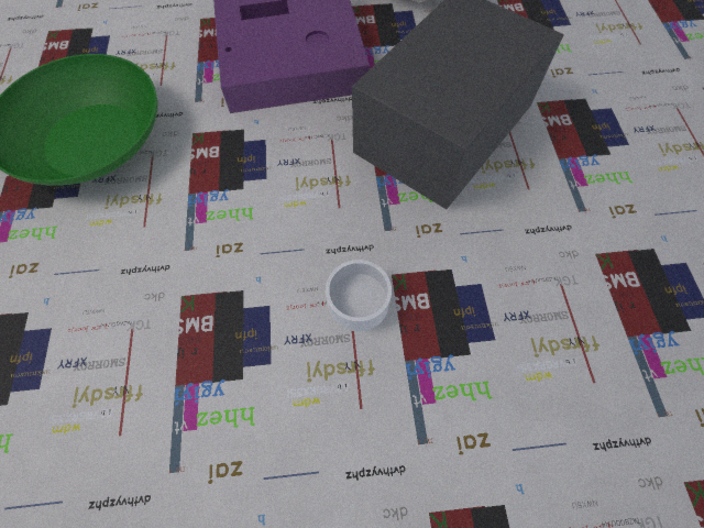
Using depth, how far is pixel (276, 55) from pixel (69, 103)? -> About 188 millimeters.
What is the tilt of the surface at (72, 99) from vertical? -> About 52 degrees.
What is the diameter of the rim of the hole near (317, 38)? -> About 21 millimeters.
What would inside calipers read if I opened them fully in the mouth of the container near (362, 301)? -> About 39 millimeters.
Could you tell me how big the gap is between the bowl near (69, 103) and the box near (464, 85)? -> About 157 millimeters.
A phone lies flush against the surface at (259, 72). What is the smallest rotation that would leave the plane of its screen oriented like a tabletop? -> About 0 degrees.
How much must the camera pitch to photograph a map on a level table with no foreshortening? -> About 26 degrees.
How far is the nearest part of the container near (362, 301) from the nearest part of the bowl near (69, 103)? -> About 182 millimeters.
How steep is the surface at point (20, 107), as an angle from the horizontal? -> About 51 degrees.
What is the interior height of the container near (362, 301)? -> About 17 millimeters.
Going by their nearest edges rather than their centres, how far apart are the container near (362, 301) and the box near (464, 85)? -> About 80 millimeters.
